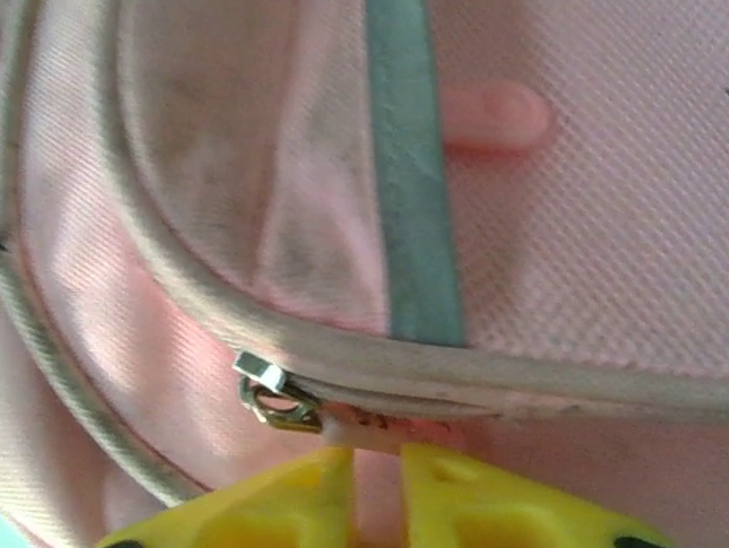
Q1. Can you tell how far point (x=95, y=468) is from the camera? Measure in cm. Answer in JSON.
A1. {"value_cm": 11.7}

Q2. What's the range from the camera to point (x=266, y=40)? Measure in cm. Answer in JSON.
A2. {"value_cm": 9.7}

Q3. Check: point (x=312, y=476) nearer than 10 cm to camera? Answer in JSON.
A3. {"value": true}

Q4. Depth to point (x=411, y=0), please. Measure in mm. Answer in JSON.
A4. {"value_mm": 96}

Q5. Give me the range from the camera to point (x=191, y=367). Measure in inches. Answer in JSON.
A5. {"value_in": 4.0}

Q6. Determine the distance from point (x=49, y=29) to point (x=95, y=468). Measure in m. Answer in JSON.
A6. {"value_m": 0.087}

